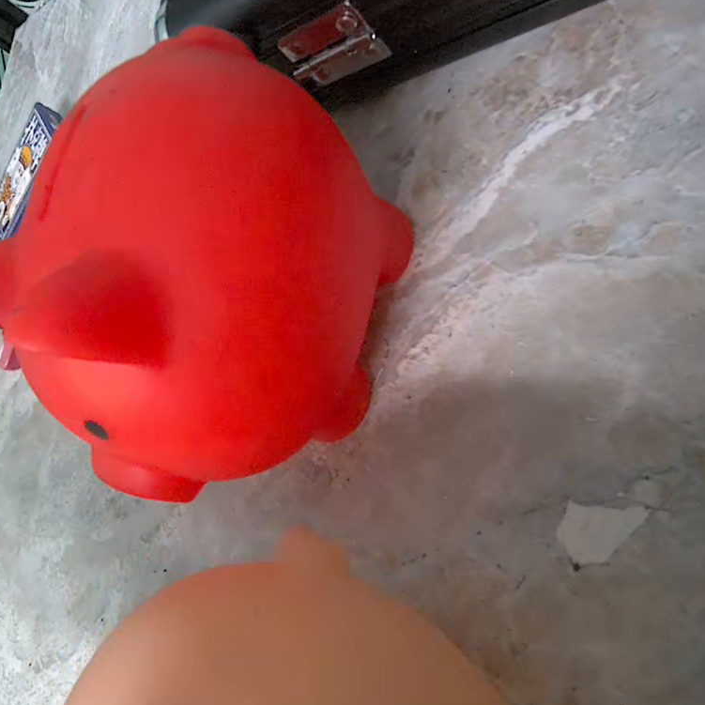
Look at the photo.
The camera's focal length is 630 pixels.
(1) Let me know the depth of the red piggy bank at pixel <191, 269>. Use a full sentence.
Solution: The depth of the red piggy bank at pixel <191, 269> is 15.0 centimeters.
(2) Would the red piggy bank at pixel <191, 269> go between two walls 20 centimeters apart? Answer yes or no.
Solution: yes
